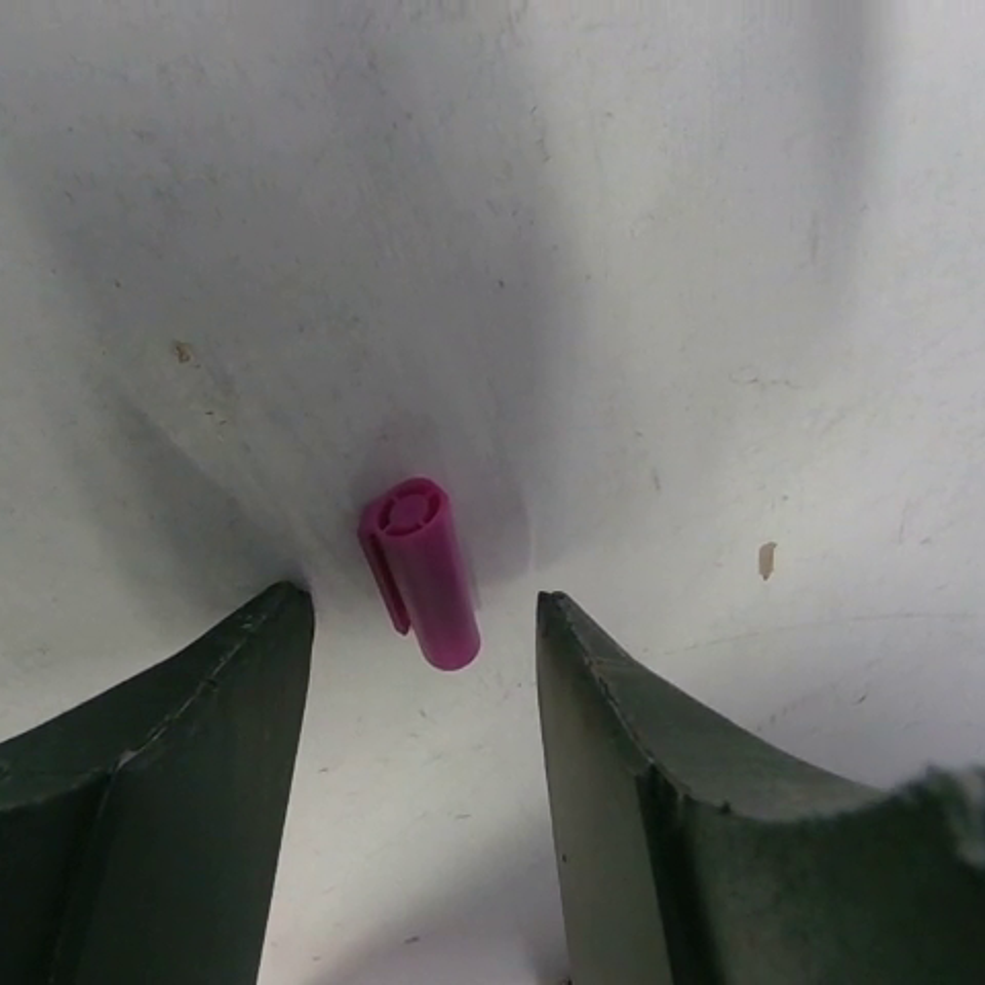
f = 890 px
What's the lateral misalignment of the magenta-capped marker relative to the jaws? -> 0.1 centimetres left.
